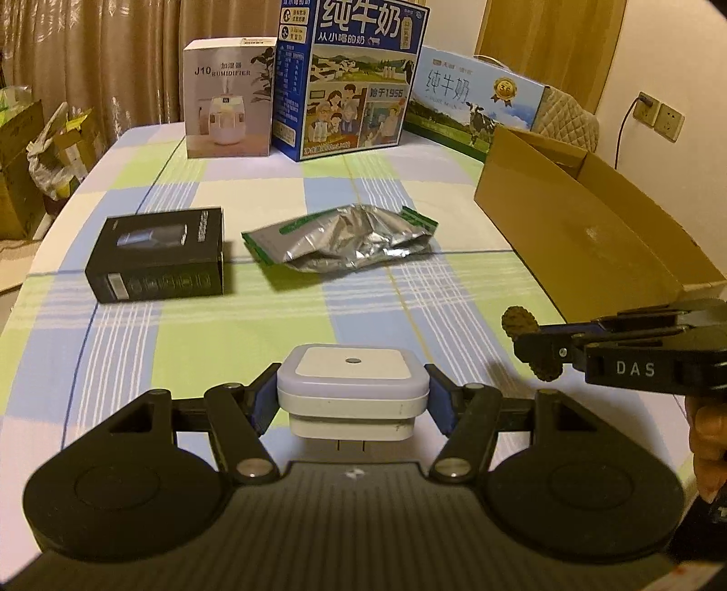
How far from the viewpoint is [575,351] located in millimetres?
153

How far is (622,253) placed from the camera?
23.4cm

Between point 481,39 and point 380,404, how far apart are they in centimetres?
81.4

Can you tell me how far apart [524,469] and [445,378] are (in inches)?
2.83

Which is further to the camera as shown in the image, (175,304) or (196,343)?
(175,304)

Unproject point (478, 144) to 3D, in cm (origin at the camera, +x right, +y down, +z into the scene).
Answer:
(24.6, -28.6, 60.0)

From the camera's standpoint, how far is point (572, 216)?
29.3cm

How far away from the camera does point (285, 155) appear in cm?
49.8

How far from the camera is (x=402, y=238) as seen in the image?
1.110 ft

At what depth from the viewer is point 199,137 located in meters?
0.435

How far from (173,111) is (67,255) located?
4.072 feet

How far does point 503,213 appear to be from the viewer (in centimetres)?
41.5

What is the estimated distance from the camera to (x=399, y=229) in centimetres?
33.6

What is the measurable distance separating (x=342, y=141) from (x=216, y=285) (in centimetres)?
34.6

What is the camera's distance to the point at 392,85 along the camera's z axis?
48.6 centimetres

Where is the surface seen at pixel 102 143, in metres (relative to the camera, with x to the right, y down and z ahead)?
(-0.826, -0.475, 0.804)

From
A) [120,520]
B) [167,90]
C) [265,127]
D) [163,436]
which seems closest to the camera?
[120,520]

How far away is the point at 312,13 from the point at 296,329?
390 millimetres

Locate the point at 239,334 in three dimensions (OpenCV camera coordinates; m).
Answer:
(-0.090, 0.036, 0.254)

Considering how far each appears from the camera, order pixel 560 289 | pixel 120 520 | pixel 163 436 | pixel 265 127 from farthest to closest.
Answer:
pixel 265 127 → pixel 560 289 → pixel 163 436 → pixel 120 520

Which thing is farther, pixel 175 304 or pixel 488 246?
pixel 488 246

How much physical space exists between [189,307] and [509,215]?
385 mm

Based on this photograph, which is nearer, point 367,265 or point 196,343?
point 196,343
